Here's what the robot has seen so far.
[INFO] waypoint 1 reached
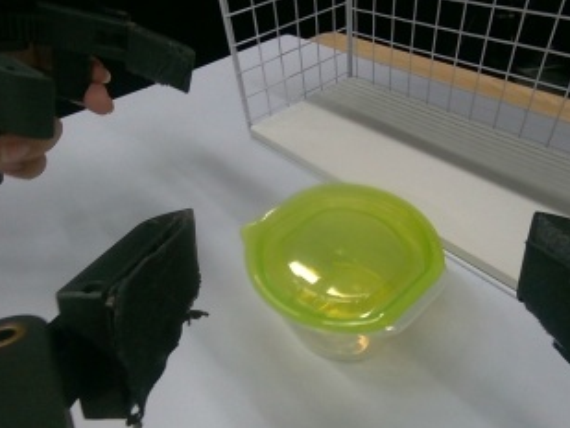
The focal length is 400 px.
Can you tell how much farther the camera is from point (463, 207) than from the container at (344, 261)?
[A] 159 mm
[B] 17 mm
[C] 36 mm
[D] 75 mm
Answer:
D
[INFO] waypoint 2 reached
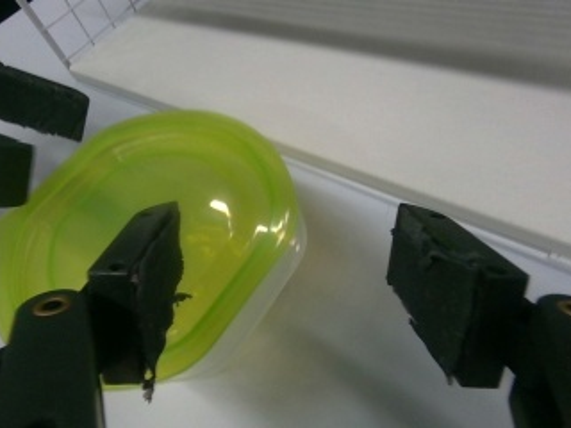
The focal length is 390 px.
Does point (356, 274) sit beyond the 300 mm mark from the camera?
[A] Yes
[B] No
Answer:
B
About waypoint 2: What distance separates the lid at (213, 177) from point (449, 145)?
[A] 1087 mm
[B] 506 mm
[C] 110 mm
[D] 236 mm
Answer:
C
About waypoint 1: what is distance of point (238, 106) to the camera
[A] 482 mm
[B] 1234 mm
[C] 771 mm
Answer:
A
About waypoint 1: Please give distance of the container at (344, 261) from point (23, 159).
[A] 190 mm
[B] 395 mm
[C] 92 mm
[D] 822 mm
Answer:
A
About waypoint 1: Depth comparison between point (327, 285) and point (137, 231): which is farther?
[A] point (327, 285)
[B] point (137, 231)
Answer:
A
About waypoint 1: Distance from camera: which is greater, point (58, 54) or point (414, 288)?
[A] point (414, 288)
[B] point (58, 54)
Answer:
B
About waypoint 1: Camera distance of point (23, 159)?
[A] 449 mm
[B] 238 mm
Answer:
B
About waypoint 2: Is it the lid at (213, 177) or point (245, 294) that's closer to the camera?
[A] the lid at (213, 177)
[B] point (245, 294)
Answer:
B
